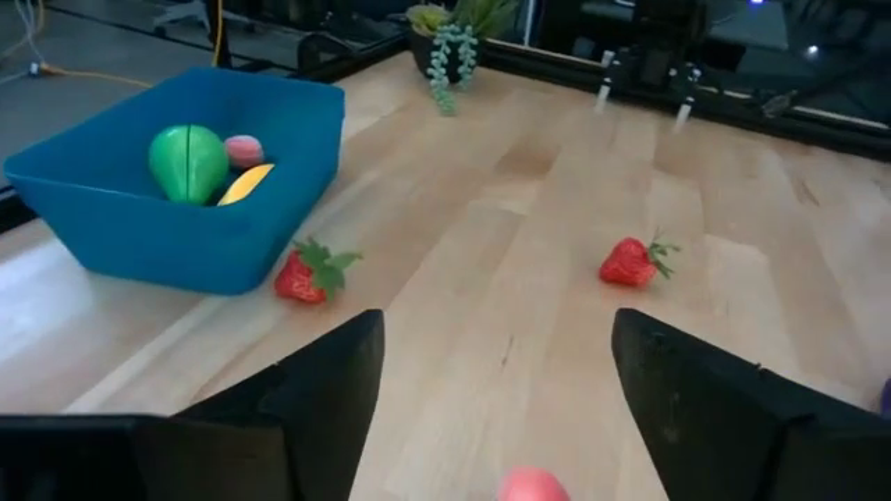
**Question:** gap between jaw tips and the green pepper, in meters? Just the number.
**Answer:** 0.275

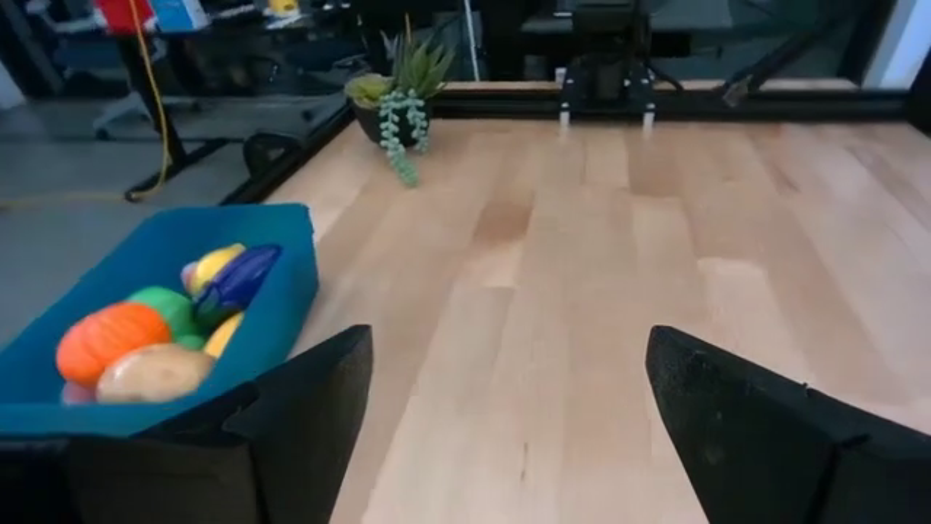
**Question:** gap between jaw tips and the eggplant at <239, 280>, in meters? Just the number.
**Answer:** 0.261

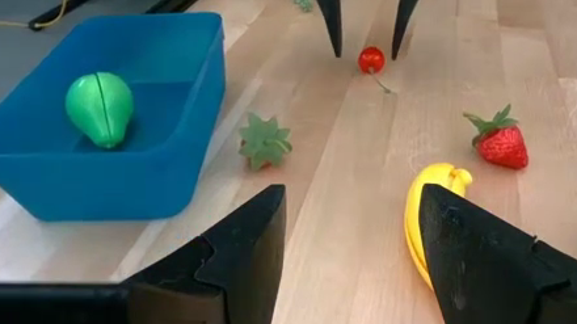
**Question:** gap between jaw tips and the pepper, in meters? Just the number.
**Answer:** 0.273

